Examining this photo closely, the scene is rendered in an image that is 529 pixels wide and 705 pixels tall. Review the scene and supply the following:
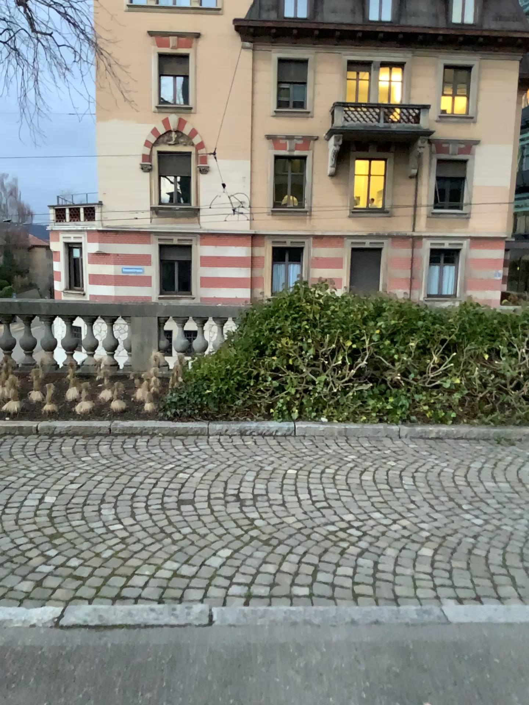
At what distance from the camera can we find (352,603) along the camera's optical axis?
111 inches

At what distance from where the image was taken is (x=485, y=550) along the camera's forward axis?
137 inches

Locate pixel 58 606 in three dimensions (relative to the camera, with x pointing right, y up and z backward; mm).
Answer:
(-956, -1215, -2709)

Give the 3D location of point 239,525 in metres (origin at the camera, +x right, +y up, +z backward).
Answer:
(-0.15, -1.16, -3.73)

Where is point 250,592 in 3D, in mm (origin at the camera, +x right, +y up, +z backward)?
(-64, -1242, -2924)

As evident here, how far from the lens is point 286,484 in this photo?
4426mm

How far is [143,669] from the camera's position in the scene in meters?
2.22

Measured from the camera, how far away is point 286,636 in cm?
248

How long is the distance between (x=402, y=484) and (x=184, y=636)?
2450mm

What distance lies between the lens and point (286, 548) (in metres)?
3.45

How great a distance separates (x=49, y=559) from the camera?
3225 millimetres

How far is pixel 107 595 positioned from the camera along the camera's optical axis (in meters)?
2.88

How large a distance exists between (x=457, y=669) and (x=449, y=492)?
2109 millimetres

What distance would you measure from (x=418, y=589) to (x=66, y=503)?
7.69 feet

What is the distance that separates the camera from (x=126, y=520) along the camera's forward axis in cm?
375
